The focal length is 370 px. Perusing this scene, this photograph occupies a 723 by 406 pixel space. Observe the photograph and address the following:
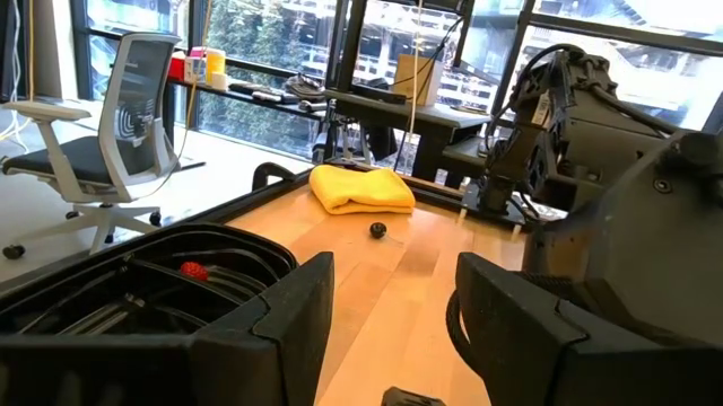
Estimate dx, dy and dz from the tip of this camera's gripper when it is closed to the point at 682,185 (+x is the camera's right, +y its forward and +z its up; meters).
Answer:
(0.113, 0.031, 0.027)

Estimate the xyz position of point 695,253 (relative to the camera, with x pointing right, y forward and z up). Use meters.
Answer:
(0.118, 0.129, -0.017)

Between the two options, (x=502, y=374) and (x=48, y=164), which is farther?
(x=48, y=164)

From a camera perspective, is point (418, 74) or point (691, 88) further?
point (691, 88)

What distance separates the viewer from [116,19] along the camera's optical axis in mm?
3467

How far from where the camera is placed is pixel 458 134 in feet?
3.833

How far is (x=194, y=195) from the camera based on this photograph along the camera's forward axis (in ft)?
8.557

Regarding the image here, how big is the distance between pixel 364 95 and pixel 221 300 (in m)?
1.045

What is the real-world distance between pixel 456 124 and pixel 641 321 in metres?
1.024

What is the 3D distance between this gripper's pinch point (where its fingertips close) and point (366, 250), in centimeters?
41.0

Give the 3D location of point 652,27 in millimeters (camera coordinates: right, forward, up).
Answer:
(2165, 2723, 1350)

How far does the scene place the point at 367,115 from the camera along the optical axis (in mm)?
1194

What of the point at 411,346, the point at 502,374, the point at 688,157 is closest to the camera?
the point at 502,374

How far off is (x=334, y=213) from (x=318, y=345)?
527 mm

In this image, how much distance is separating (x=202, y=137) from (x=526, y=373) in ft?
12.508

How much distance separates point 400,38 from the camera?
2.695m

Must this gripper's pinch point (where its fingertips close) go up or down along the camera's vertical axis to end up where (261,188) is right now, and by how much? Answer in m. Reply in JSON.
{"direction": "up", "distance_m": 0.049}

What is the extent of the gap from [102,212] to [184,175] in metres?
1.136

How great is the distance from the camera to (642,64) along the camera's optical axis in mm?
2781

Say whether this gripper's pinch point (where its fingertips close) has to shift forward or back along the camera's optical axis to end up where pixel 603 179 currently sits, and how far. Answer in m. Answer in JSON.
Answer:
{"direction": "forward", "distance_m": 0.104}

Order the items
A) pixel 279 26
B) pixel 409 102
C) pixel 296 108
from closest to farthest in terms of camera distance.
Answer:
pixel 409 102 < pixel 296 108 < pixel 279 26

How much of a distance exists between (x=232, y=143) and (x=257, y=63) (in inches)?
30.40

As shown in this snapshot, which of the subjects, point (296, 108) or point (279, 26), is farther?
point (279, 26)

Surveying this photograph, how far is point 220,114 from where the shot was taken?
340.2cm

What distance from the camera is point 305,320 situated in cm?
7.4

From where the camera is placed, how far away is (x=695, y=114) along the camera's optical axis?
276.2 centimetres

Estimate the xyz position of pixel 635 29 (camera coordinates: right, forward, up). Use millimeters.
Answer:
(2052, 2741, 1343)
